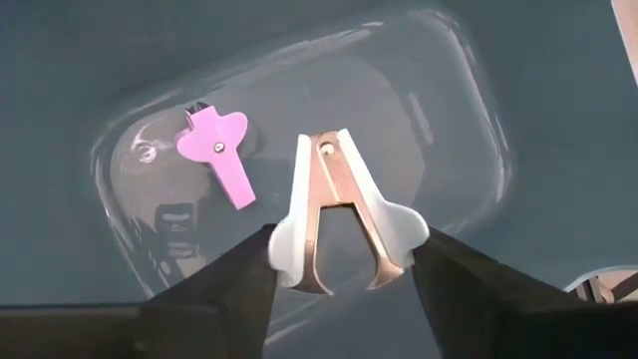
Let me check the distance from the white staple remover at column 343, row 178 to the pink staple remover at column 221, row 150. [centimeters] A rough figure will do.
The distance is about 7 cm.
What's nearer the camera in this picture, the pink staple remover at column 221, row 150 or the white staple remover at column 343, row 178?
The white staple remover is closer to the camera.
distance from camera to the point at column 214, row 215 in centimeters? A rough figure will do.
It's 18 cm away.
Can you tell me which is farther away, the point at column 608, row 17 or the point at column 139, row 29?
The point at column 608, row 17 is further away.
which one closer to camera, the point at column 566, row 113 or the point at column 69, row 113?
Should be the point at column 69, row 113.
